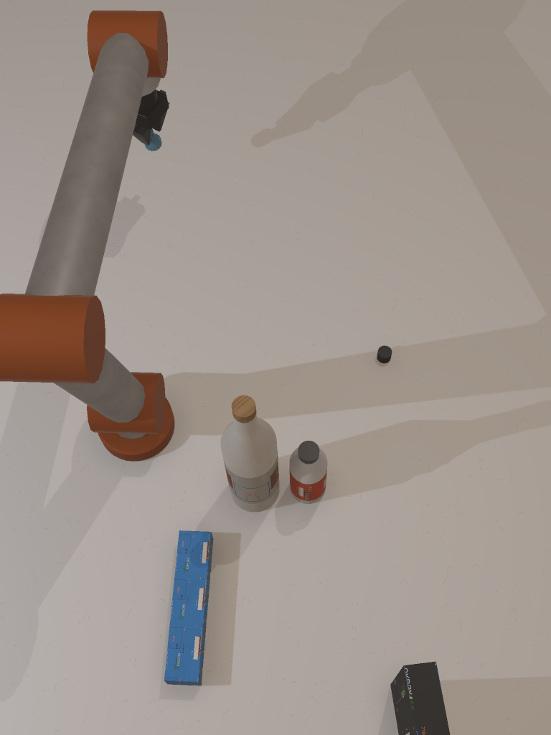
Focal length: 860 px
Which is further into the scene, the bolt at (x=154, y=142) or the bottle at (x=250, y=458)?
Answer: Checking the bolt at (x=154, y=142) against the bottle at (x=250, y=458), the farther from the camera turns out to be the bolt.
Tell me: the cap at (x=384, y=354) or the box at (x=189, y=609), which is nearer the camera?
Answer: The nearer to the camera, of the cap at (x=384, y=354) and the box at (x=189, y=609), is the box.
Is the surface at (x=212, y=129) nearer to the camera than the surface at (x=517, y=649), or the other way round?
Answer: When the surface at (x=517, y=649) and the surface at (x=212, y=129) are compared by distance to the camera, the closer is the surface at (x=517, y=649).
How much further away from here is the surface at (x=482, y=352) than the surface at (x=402, y=698)?
Answer: Behind the surface at (x=402, y=698), at a greater camera distance, sits the surface at (x=482, y=352), by 0.35 m.
Not the pixel distance, the real one: how far is the surface at (x=292, y=480) from the bolt at (x=154, y=142)?
Answer: In the real scene, the surface at (x=292, y=480) and the bolt at (x=154, y=142) are separated by 0.61 m, point to point.
Find the depth of the surface at (x=273, y=418).
Answer: In this image, the depth of the surface at (x=273, y=418) is roughly 1.38 m.
